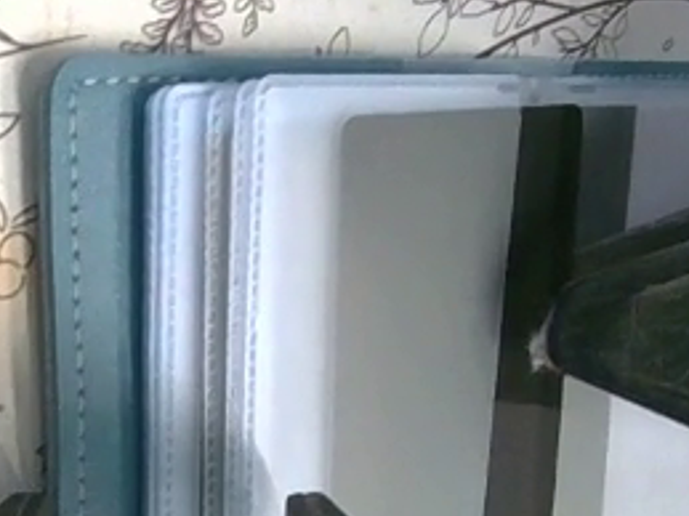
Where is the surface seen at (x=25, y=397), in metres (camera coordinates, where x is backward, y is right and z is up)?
(-0.144, -0.041, -0.018)

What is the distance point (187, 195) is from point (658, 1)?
112mm

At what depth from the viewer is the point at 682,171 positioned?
0.212 meters

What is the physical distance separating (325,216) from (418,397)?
0.035 meters

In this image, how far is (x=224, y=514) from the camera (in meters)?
0.155

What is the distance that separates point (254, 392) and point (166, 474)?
16 mm

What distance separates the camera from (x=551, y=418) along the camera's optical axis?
197 mm

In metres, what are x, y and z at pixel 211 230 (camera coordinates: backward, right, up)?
(-0.147, -0.017, 0.003)

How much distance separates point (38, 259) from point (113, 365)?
17 mm

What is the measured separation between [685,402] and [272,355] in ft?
0.208

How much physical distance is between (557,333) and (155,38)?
73 mm

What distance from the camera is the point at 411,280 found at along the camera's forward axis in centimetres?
16.9

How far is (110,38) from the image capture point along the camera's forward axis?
0.146 m

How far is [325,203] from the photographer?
155 mm

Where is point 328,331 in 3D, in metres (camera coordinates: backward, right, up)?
(-0.159, -0.003, -0.010)

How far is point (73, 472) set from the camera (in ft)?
0.477

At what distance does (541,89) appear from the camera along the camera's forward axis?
0.184 metres

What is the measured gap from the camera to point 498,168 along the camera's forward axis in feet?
0.584

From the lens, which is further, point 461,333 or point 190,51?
point 461,333
